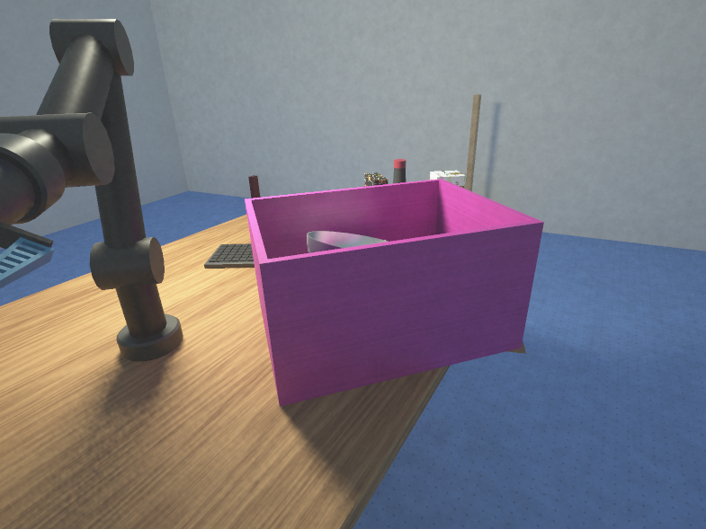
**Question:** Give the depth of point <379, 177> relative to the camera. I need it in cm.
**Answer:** 103.7 centimeters

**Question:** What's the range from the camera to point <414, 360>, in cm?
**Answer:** 59.5 centimeters

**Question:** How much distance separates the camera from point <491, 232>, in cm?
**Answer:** 54.3 centimeters

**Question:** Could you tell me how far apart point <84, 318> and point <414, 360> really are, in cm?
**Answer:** 65.1 centimeters

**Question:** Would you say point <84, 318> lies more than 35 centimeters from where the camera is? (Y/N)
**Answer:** Y

